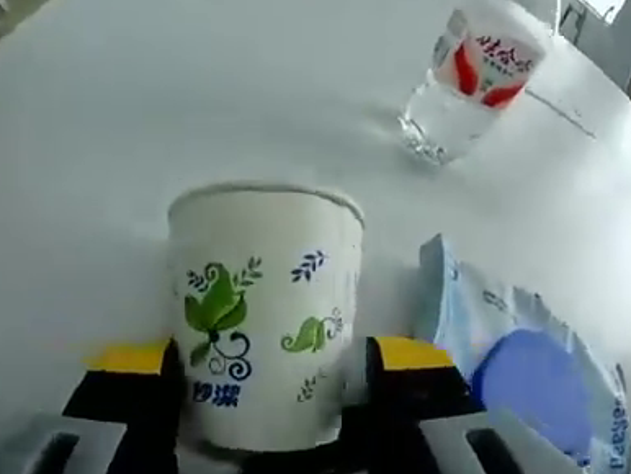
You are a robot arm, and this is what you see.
<question>What's the additional depth of the white table at [149, 46] compared with pixel [345, 254]? Give it in m.</question>
<answer>0.101</answer>
<question>What's the additional depth of pixel [445, 36] compared with pixel [165, 334]? Give it in m.</question>
<answer>0.032</answer>
<question>What's the additional depth of pixel [234, 0] compared with pixel [79, 429]? Give it in m.</question>
<answer>0.205</answer>
<question>farther from camera: pixel [502, 51] or the bottle at [471, 85]?</question>
<answer>bottle at [471, 85]</answer>
<question>From where this photo was taken, how far away is pixel [505, 85]? Give it in m.</question>
<answer>0.156</answer>
<question>Judging from the image, how far is pixel [79, 429] from pixel [502, 51]? Give it in m.</question>
<answer>0.220</answer>
<question>Between the white table at [149, 46] and the bottle at [471, 85], what's the distance? Give it in m.</question>
<answer>0.221</answer>
